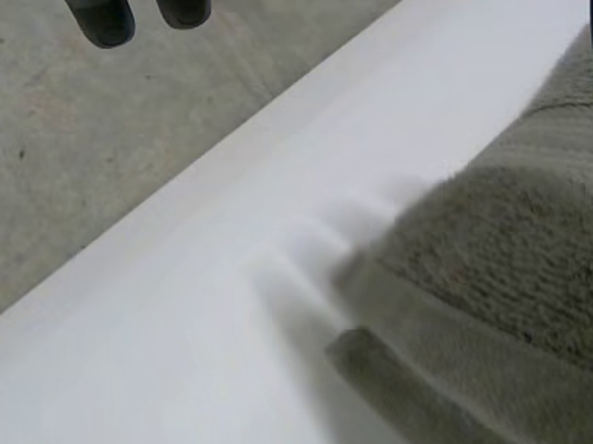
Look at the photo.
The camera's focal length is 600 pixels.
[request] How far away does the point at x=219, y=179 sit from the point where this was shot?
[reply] Approximately 20.0 inches.
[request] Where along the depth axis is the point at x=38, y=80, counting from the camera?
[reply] Around 21.9 inches.
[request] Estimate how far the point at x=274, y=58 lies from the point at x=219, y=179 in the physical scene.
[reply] About 6.7 inches apart.
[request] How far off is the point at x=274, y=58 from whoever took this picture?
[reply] 24.0 inches.
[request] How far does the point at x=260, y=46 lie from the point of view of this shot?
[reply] Somewhere near 23.7 inches.
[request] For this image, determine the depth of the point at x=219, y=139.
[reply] It's 24.1 inches away.
